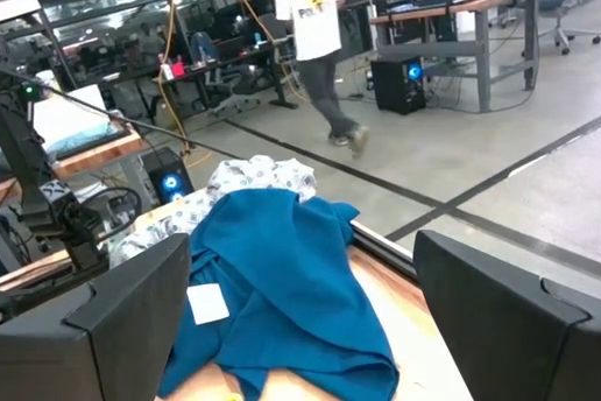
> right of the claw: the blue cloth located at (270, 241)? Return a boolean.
False
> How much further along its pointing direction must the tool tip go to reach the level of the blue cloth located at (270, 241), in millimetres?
Approx. 333 mm
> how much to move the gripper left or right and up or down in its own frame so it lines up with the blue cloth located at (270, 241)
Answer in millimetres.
Left by 16 mm, down by 173 mm
